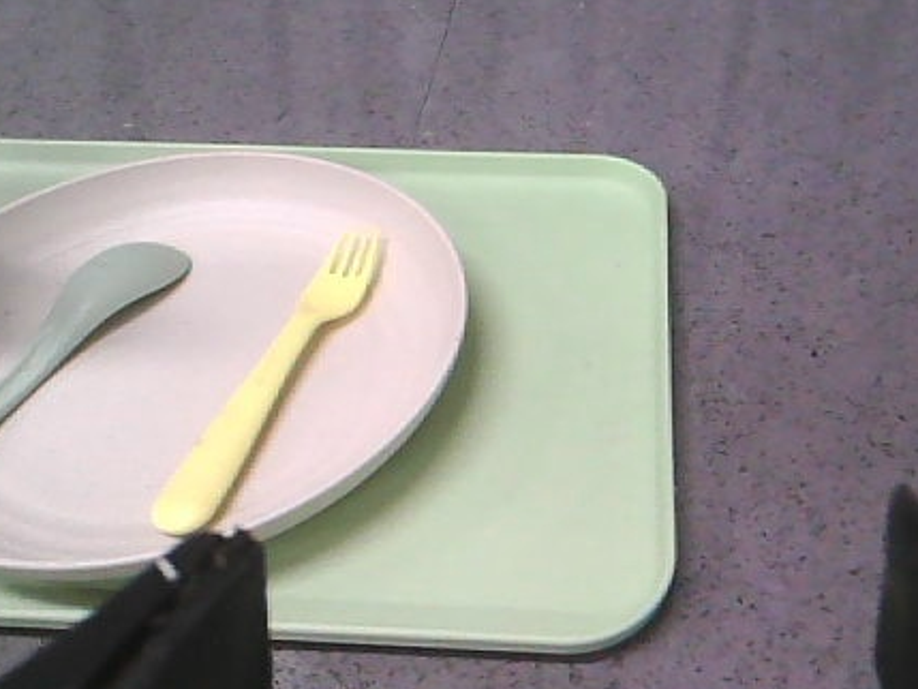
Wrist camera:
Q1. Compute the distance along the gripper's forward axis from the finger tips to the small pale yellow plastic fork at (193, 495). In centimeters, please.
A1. 22.0 cm

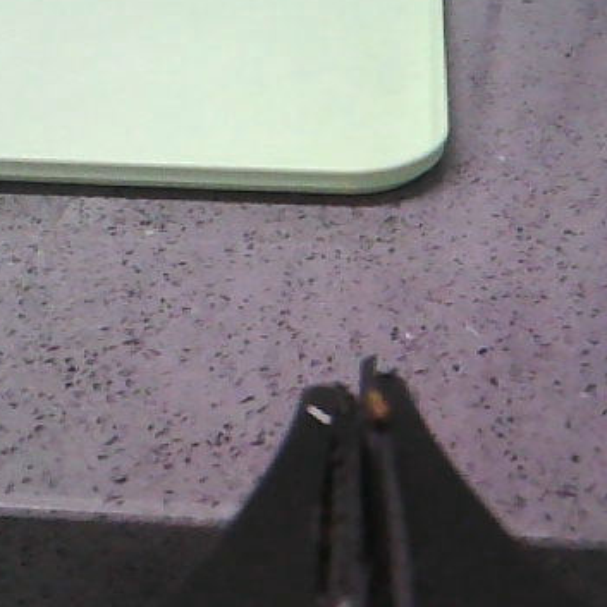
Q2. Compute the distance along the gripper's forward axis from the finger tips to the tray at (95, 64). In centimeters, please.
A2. 28.3 cm

